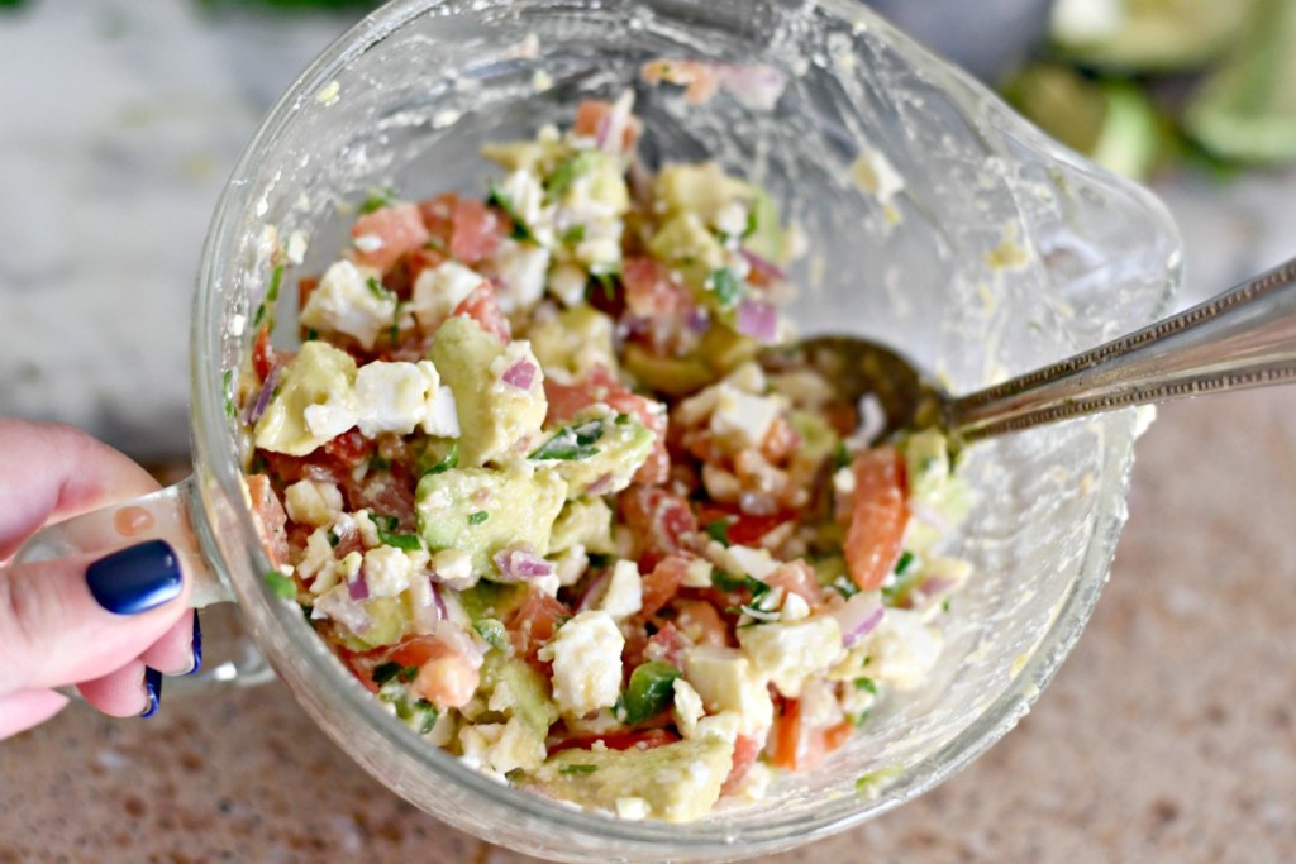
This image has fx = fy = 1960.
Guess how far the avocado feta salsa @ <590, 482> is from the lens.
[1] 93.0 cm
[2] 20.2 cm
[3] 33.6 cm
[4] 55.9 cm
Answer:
3
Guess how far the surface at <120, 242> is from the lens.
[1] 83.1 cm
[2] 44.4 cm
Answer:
2
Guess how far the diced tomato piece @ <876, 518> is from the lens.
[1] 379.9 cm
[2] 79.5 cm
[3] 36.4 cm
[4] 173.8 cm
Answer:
3
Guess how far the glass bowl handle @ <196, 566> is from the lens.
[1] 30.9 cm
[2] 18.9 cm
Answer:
1
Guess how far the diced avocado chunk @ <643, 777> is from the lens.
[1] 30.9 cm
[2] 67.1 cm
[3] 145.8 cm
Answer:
1
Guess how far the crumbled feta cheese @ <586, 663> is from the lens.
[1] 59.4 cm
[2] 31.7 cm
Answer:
2
